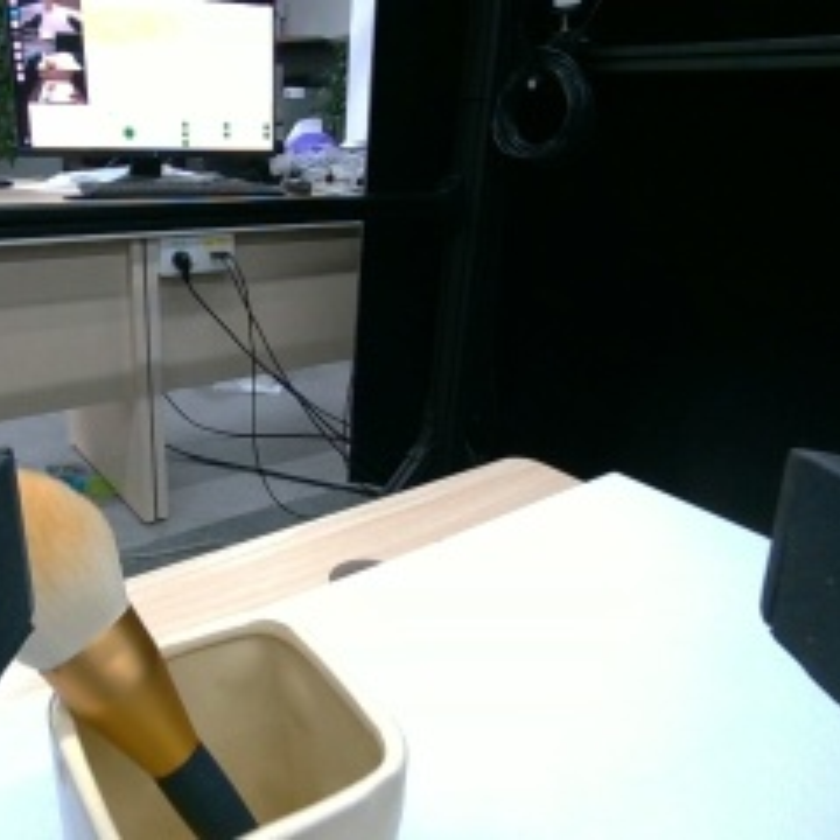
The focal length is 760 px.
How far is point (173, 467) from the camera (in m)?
2.12
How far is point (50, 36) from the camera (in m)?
1.66
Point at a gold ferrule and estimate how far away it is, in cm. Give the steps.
Location: (110, 684)
Endpoints: (96, 726), (168, 678)
Apparent size = sqrt((168 - 96)**2 + (726 - 678)**2) = 87 px
True size ~ 2.3 cm
Depth = focal length * true size / apparent size = 760 * 2.3 / 87 = 20.1 cm
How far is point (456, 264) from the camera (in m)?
1.41
